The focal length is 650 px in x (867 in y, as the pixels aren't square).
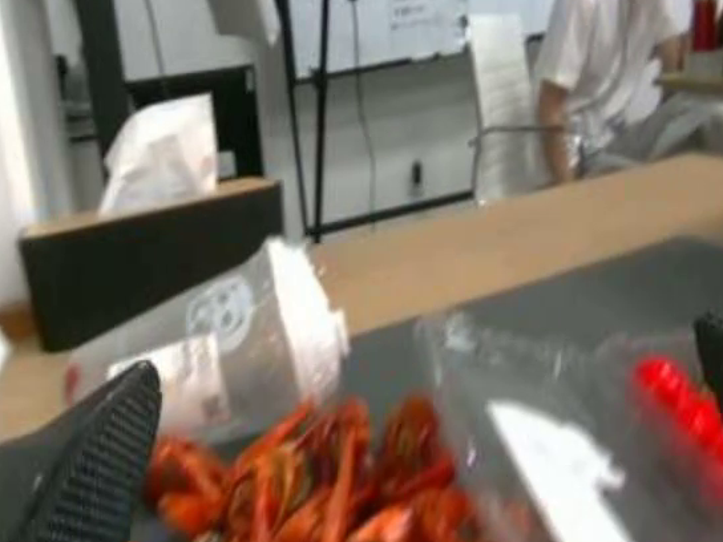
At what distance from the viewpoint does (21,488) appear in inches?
3.34

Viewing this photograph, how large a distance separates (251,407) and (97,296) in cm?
28.2

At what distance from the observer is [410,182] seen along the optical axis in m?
3.003

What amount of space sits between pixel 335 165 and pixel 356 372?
243.0 cm

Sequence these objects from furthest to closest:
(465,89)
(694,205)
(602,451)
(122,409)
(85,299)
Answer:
(465,89) > (694,205) > (85,299) > (602,451) > (122,409)

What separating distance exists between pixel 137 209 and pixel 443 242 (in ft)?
1.036

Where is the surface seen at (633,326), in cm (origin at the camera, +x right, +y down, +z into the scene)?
(19.4, 3.0, 45.8)

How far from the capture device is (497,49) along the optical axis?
208.4cm

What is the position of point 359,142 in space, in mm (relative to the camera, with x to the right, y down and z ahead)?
(-6, -420, 2871)

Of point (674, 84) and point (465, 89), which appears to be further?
point (465, 89)

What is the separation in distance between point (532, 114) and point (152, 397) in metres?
2.075

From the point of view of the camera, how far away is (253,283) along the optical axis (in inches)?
13.93

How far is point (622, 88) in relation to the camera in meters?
2.069

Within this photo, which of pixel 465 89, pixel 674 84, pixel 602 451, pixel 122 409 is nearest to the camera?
pixel 122 409

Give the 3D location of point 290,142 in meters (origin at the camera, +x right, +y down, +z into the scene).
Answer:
(-0.294, -0.398, 2.720)

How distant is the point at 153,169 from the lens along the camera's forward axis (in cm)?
60.7

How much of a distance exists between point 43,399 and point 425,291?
319mm

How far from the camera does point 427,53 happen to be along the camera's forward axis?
269.8 cm

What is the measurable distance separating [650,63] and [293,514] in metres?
2.125

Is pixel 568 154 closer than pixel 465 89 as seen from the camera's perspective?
Yes

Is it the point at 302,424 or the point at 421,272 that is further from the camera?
the point at 421,272

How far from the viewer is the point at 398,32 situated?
103.76 inches

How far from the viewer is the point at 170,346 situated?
1.139 feet
